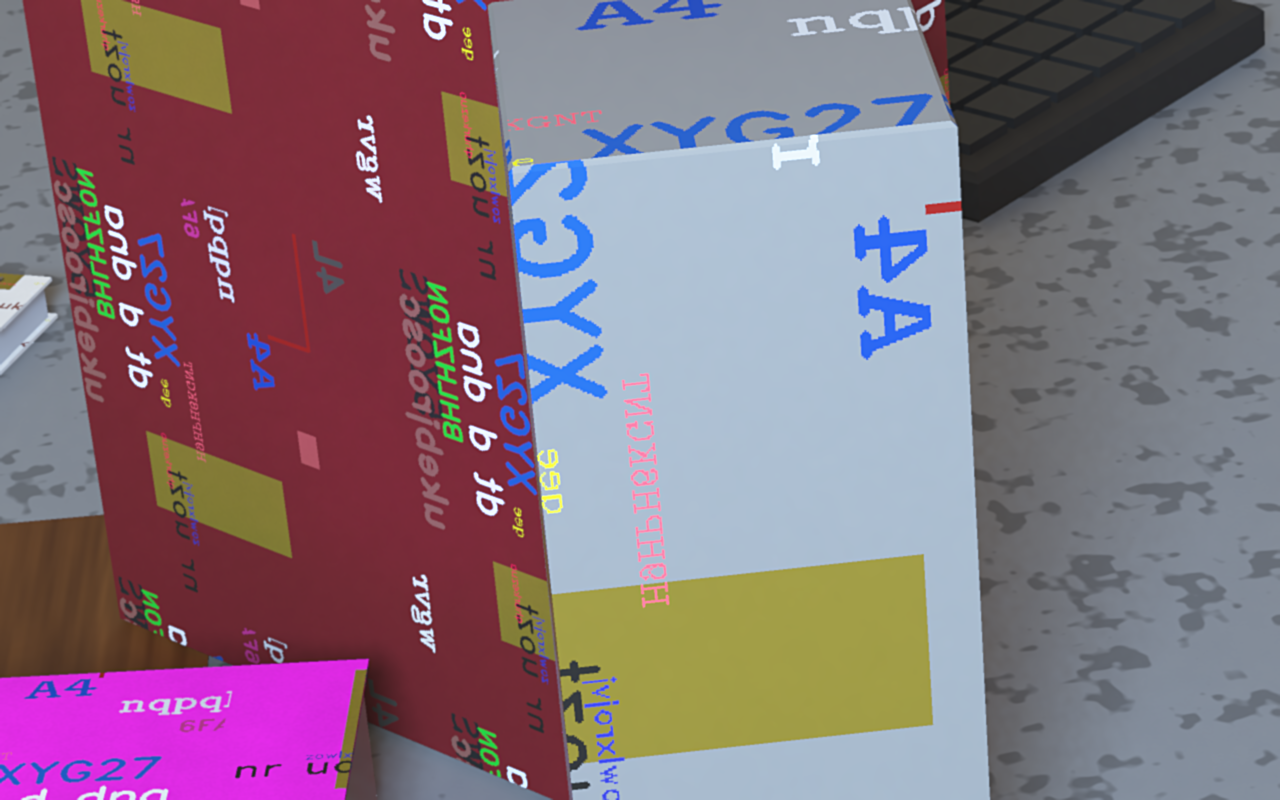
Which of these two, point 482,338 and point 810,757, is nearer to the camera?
point 810,757

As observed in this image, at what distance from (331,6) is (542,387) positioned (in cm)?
15.8

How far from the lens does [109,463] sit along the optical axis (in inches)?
35.00

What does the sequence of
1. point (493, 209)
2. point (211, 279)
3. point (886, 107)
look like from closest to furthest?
point (886, 107) < point (493, 209) < point (211, 279)

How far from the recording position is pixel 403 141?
0.781m

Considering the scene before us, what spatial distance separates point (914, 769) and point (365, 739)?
6.71 inches

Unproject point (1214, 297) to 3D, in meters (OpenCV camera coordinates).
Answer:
(0.139, -0.025, 1.009)

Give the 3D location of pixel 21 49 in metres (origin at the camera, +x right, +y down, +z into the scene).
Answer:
(-0.179, -0.102, 1.212)

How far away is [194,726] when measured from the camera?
0.804 metres

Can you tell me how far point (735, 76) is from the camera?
653 mm

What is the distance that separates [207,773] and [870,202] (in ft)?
0.711

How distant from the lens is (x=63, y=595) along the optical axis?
3.028ft

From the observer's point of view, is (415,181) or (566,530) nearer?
(566,530)

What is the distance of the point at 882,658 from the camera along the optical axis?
2.206 feet

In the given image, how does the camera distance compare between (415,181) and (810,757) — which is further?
(415,181)

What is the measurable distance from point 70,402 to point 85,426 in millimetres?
14

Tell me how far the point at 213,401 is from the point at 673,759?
20.8 centimetres

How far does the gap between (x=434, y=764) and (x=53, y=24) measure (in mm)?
168

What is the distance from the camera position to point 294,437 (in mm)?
841

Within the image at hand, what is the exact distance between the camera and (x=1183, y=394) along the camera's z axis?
96.6 cm

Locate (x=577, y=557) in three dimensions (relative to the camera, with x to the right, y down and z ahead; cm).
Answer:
(-1.0, 2.5, 66.0)

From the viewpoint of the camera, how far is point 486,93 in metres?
0.760

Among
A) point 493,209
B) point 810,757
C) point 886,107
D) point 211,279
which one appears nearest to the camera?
point 886,107
